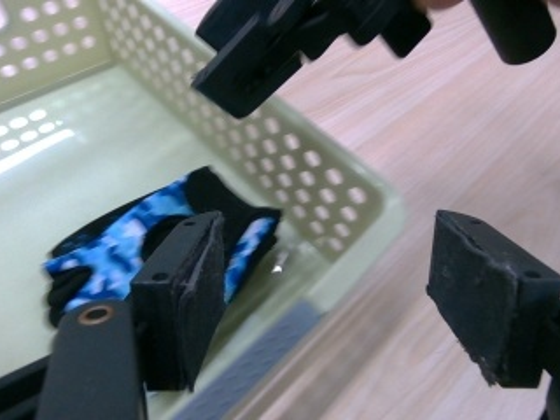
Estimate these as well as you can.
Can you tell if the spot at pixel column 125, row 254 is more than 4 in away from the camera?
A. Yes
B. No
A. Yes
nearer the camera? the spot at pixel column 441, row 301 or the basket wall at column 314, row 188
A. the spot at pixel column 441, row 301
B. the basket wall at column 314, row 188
A. the spot at pixel column 441, row 301
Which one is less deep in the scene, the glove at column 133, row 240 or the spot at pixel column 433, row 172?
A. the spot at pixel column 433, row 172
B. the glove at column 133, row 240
B. the glove at column 133, row 240
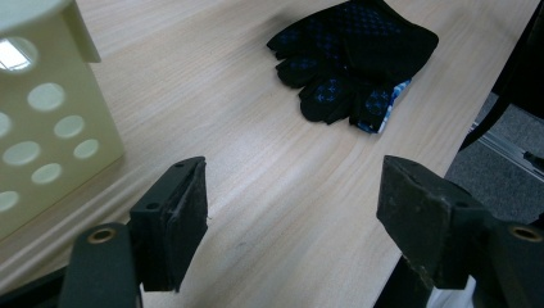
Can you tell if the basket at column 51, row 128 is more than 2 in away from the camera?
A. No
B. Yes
B. Yes
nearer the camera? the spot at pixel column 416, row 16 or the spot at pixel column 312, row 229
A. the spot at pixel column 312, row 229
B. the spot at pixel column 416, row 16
A. the spot at pixel column 312, row 229
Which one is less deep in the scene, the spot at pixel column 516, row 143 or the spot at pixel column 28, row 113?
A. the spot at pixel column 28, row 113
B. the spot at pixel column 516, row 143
A. the spot at pixel column 28, row 113
